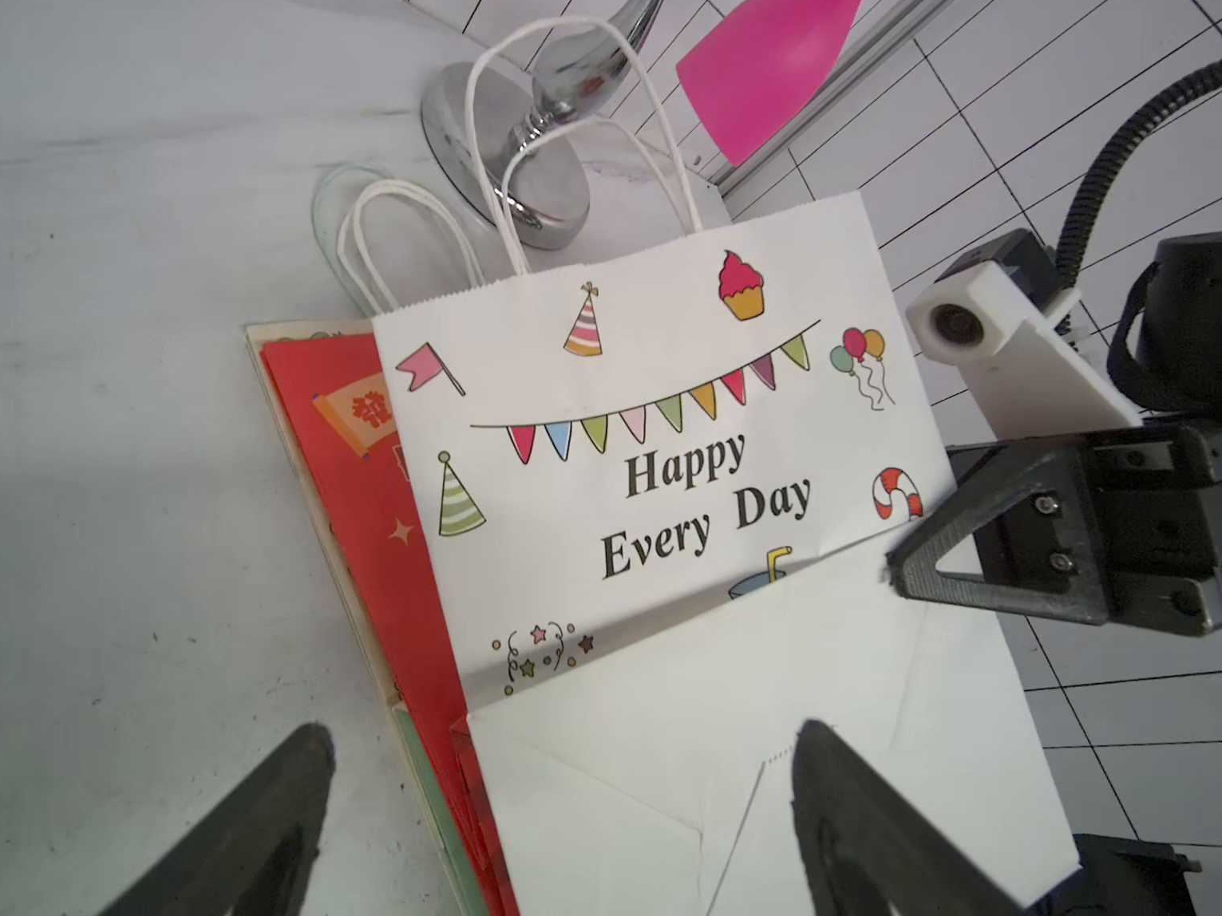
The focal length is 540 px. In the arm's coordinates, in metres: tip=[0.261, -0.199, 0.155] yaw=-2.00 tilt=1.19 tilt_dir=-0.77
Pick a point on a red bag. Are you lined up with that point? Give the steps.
Red bag: at (377, 521)
Going straight down, the gripper lands at: (285, 782)
Offset right in the image ≈ 0.013 m
Offset up in the image ≈ 0.090 m
Image right, in the arm's axes = (cos(yaw), sin(yaw)) = (cos(-2.00), sin(-2.00)) = (-0.416, -0.909)
Image up, in the arm's axes = (-sin(yaw), cos(yaw)) = (0.909, -0.416)
Move = offset right · image right + offset up · image up = 0.013 · (-0.416, -0.909) + 0.090 · (0.909, -0.416) = (0.076, -0.049) m
Target = tip + move = (0.261, -0.199) + (0.076, -0.049) = (0.337, -0.248) m
Length of the move = √(0.076² + (-0.049)²) = 0.090 m
Lined up (within 0.02 m)? 0.090 ≥ 0.02, so no
